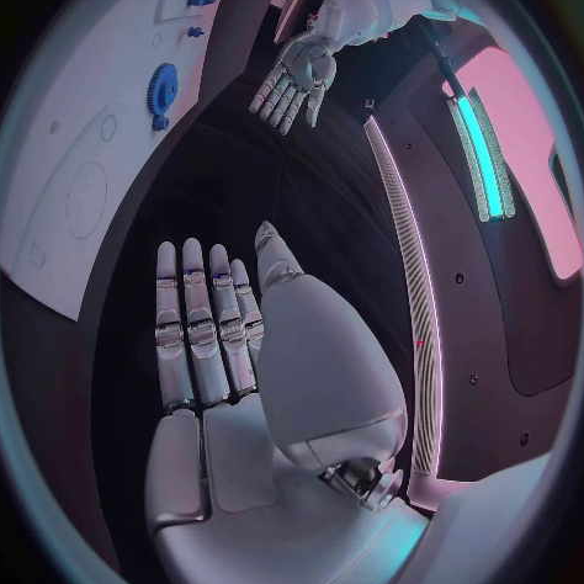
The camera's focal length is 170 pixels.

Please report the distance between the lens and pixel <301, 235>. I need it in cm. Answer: I'd say 74.6cm.
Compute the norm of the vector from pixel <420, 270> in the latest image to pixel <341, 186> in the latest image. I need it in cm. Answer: About 100.2cm, straight-line.
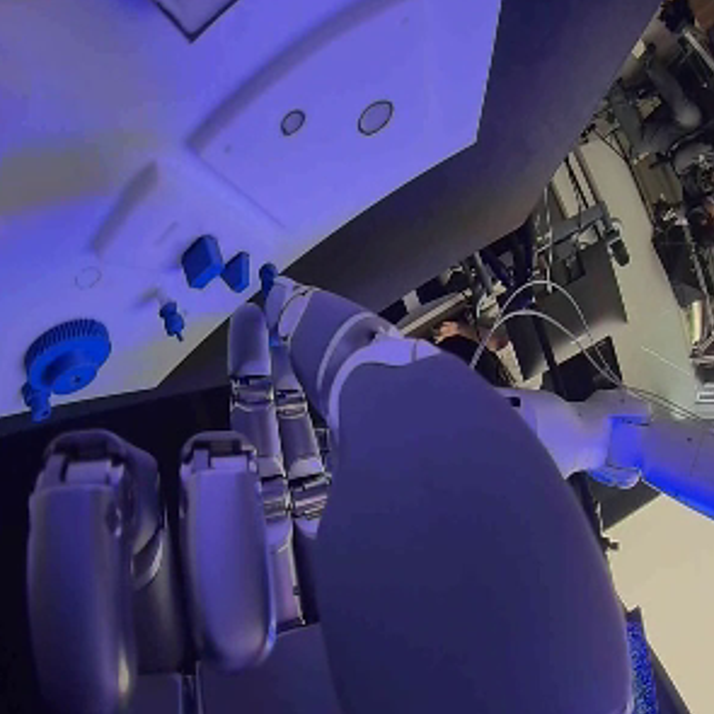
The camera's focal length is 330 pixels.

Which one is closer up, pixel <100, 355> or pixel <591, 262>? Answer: Pixel <100, 355> is closer.
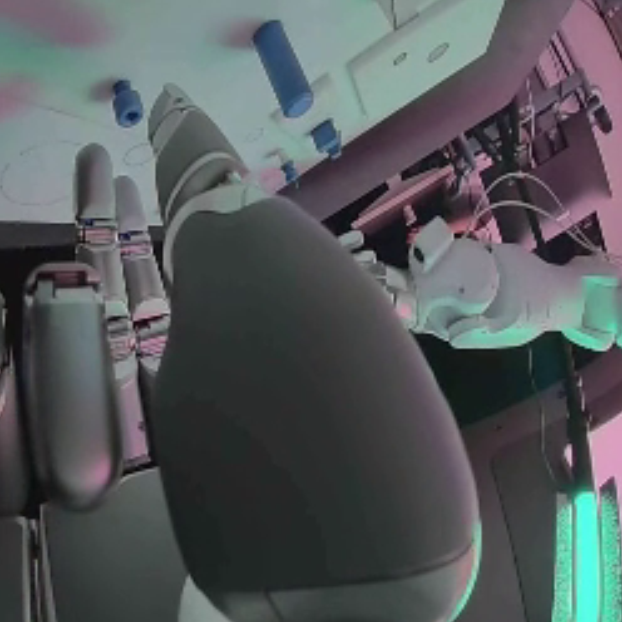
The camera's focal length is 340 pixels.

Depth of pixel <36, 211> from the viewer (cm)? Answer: Its depth is about 18.2cm.
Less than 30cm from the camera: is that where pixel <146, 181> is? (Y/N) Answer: Y
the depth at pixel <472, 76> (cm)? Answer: Looks like 39.5cm.
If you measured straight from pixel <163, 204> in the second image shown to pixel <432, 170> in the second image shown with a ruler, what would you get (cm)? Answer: 21.5cm
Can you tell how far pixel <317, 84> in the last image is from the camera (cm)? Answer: It's roughly 23.0cm from the lens.
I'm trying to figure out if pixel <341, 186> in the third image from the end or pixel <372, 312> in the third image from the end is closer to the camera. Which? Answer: Pixel <372, 312> in the third image from the end, by the look of it.
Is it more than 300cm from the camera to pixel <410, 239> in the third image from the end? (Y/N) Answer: N
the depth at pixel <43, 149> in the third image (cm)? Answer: The depth is 13.6cm.
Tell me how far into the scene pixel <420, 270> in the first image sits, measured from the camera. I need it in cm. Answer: I'd say 131.9cm.
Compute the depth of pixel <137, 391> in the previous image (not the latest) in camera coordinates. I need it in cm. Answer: Estimated at 31.7cm.
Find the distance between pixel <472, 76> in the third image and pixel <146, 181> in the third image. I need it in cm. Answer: ~42.0cm
